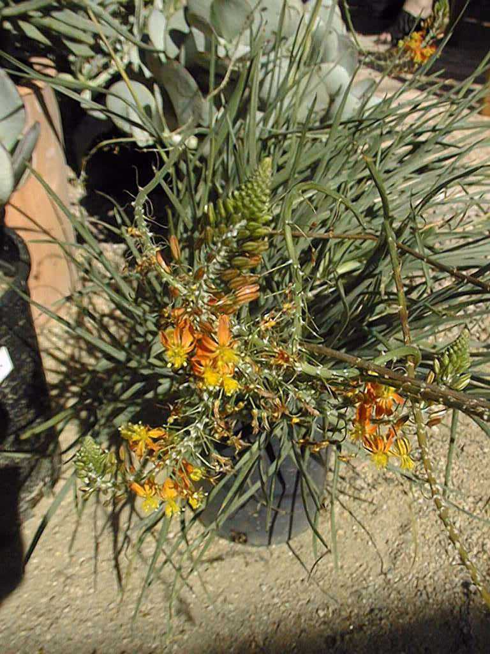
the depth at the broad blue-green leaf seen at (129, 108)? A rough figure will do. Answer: about 135 centimetres
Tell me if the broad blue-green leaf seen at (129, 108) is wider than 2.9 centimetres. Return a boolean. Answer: true
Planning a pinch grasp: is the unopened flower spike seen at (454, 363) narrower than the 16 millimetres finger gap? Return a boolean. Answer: false
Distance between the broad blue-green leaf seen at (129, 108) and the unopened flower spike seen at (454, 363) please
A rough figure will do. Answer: about 71 centimetres
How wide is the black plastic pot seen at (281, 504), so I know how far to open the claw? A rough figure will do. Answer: about 14 centimetres
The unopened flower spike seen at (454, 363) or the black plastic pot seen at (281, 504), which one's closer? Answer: the unopened flower spike
